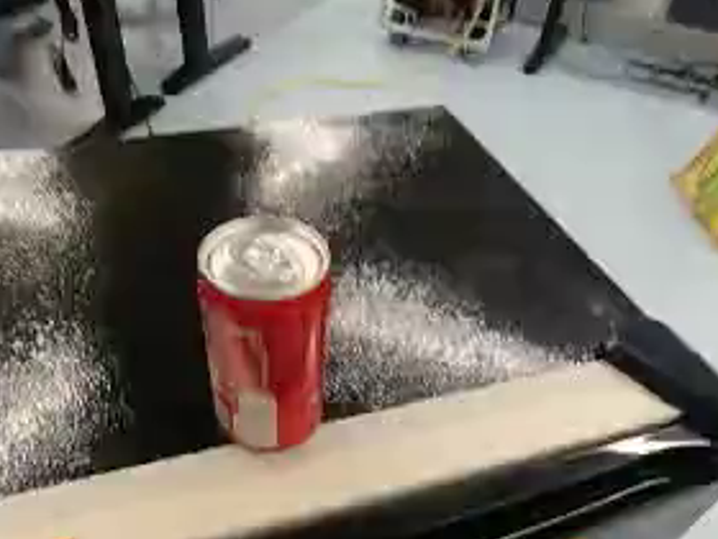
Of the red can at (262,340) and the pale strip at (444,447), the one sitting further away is the pale strip.
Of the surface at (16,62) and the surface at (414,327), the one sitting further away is the surface at (16,62).
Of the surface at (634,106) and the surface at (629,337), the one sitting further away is the surface at (634,106).
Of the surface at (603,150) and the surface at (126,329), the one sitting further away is the surface at (603,150).
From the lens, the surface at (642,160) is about 96.8 inches away.
